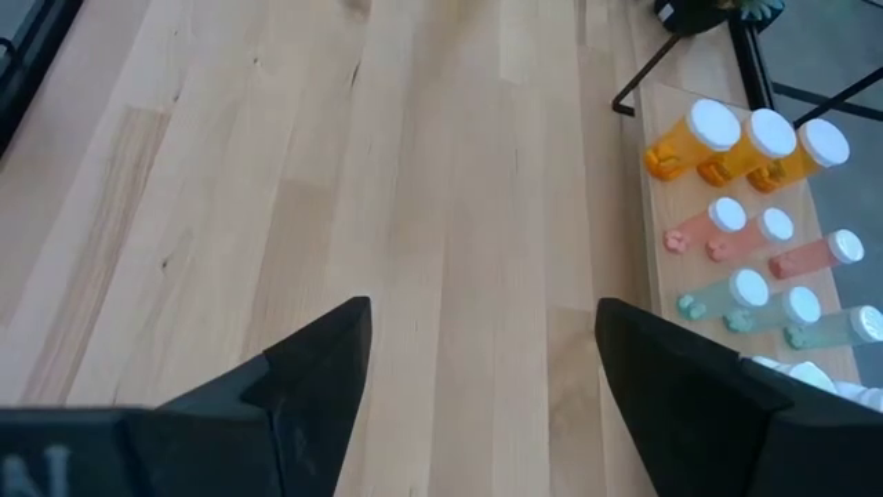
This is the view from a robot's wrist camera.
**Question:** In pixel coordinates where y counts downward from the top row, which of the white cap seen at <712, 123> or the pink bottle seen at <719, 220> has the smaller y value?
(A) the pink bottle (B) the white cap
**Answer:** B

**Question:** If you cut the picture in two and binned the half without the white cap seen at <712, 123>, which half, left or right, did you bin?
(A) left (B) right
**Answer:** A

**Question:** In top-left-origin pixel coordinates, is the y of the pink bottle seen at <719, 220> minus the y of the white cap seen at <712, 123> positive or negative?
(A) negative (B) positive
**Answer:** B

